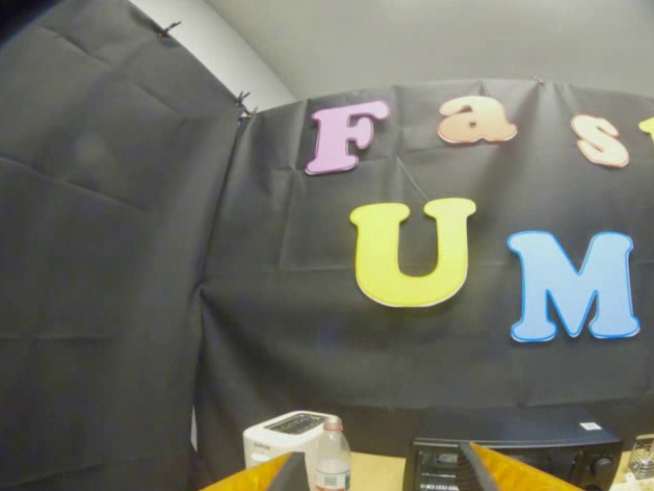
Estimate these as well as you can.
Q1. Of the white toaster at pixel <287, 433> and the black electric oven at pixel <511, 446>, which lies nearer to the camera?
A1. The black electric oven.

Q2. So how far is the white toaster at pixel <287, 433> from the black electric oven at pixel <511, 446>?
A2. I'd say 39.4 centimetres.

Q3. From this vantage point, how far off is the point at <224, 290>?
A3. Roughly 104.0 centimetres from the viewpoint.

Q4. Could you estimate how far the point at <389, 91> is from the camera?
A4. 118.2 centimetres, roughly.

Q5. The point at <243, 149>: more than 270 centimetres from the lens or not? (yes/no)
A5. No.

